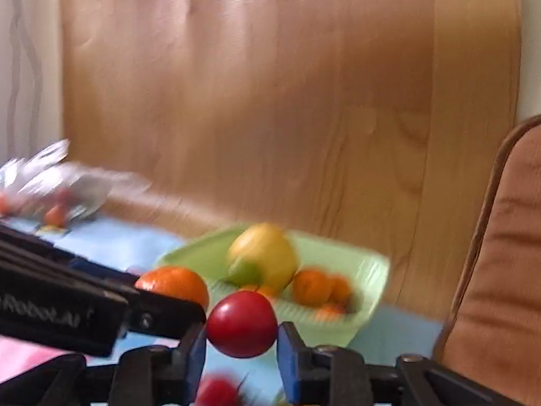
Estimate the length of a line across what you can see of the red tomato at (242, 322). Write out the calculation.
Actual size ~ 2.5 cm
Edge pixels: (242, 291), (242, 358)
Apparent size = 358 - 291 = 67 px
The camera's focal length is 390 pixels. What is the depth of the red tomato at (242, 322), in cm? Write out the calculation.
Depth = focal length * actual size / apparent size = 390 * 2.5 / 67 = 14.6 cm
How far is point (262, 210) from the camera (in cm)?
49.4
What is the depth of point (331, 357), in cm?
9.4
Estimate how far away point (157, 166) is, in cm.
58.1
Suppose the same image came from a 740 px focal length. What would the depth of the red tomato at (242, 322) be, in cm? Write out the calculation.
Depth = focal length * actual size / apparent size = 740 * 2.5 / 67 = 27.6 cm
